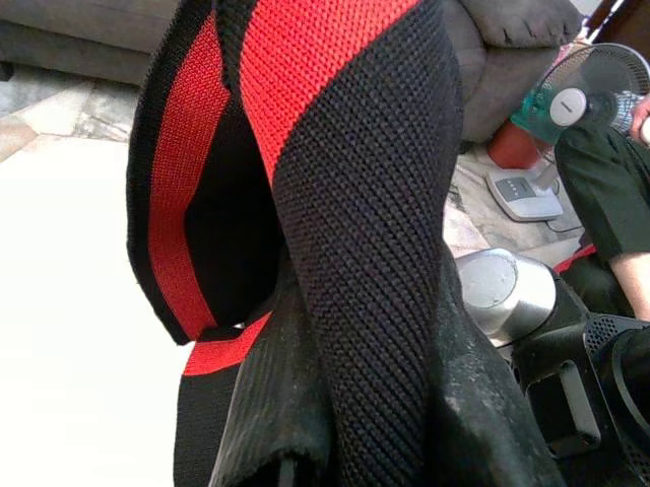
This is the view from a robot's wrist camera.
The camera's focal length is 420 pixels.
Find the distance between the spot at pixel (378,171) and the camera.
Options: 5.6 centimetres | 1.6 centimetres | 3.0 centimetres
5.6 centimetres

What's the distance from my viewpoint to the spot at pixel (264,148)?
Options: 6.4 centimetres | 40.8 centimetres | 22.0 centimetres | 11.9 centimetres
6.4 centimetres

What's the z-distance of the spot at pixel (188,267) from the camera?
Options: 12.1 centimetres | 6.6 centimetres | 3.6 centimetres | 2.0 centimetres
12.1 centimetres

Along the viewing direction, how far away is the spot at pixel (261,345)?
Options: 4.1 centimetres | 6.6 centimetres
6.6 centimetres

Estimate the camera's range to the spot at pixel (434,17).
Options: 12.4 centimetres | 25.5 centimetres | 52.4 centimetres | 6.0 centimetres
6.0 centimetres

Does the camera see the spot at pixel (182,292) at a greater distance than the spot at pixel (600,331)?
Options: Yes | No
No

